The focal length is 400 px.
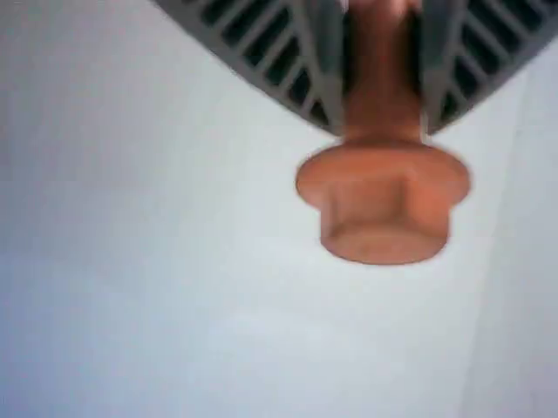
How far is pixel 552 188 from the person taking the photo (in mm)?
204

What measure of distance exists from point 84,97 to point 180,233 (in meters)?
0.079

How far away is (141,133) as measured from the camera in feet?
0.619

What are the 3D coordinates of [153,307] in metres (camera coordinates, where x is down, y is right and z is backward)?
(0.055, -0.061, -0.208)

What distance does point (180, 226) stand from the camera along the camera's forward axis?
0.199 metres

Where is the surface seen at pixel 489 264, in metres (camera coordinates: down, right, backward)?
(0.032, 0.117, -0.211)

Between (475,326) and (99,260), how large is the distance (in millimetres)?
204

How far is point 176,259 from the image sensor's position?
20.3 cm

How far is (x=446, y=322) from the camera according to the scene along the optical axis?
0.218 meters

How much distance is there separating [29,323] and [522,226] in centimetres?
26.3

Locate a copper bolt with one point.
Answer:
(384, 200)

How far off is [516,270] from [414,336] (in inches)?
2.54

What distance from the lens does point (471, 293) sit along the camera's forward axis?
8.45 inches

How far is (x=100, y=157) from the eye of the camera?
7.52 inches

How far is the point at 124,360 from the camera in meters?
0.215
